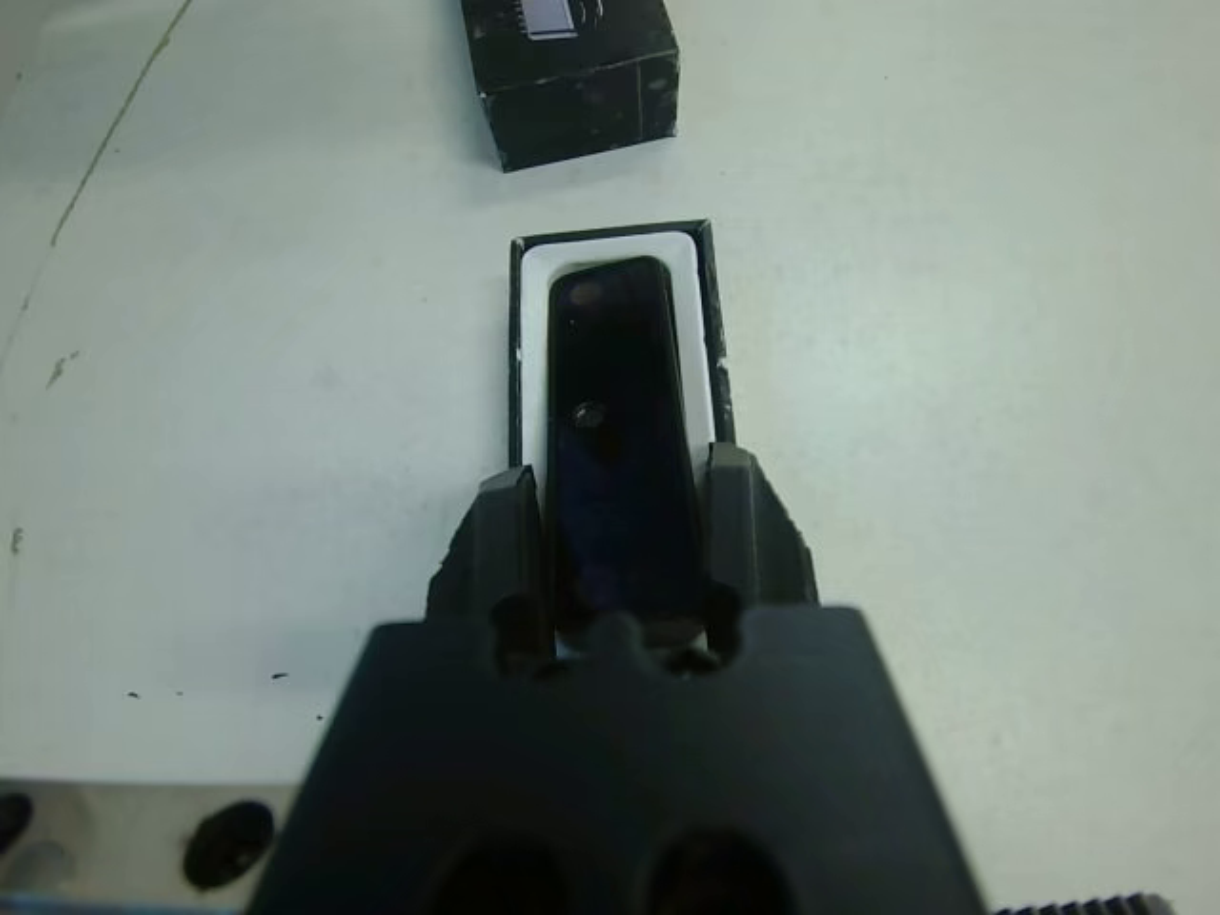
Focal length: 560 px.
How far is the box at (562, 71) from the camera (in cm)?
14.4
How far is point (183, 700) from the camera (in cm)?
13.1
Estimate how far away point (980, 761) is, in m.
0.120
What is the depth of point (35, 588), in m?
0.140
